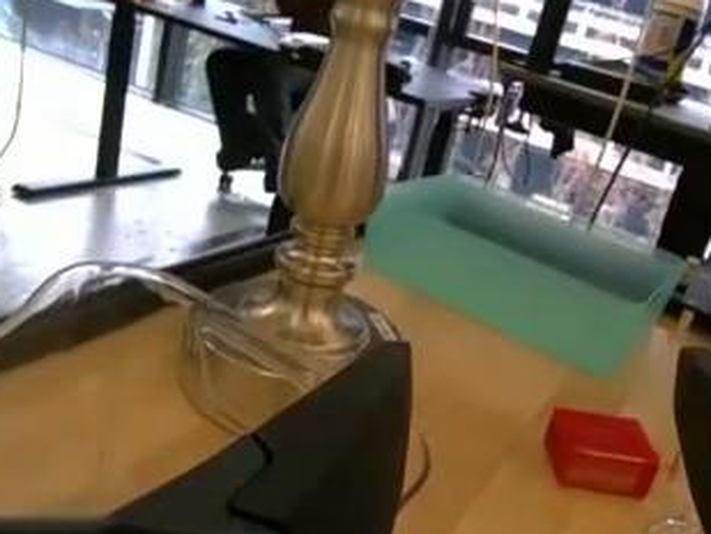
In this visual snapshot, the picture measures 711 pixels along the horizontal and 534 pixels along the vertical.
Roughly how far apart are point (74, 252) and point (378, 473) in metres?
2.593

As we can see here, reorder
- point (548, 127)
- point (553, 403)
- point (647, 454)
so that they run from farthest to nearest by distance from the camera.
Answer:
1. point (548, 127)
2. point (553, 403)
3. point (647, 454)

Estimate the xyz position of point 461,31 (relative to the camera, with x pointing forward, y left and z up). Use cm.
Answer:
(353.3, -51.7, 114.0)

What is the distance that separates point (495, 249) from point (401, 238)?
87mm

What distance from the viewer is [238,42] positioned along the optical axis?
2.300 m

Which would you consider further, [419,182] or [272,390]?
[419,182]

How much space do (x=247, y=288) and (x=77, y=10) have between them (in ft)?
14.356

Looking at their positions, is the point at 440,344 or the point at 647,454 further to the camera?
the point at 440,344

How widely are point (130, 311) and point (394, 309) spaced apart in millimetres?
197

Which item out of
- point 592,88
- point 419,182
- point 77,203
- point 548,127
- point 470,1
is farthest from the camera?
point 470,1

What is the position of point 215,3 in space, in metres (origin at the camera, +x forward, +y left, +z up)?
(2.854, 0.509, 0.983)

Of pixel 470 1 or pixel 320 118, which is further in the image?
pixel 470 1

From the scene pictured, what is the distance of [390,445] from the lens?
9.0 cm

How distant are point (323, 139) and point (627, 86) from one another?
855mm

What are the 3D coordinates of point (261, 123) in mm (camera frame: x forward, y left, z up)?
(3228, 382, 609)

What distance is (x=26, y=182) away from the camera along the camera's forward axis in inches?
115.36

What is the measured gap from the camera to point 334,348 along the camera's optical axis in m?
0.434

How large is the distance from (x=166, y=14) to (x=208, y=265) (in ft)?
6.785

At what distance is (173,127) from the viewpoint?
398.4 centimetres

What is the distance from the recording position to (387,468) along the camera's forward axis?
0.089m

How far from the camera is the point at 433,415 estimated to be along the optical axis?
1.513ft

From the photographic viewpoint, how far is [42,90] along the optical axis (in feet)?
13.146

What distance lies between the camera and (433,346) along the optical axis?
543mm
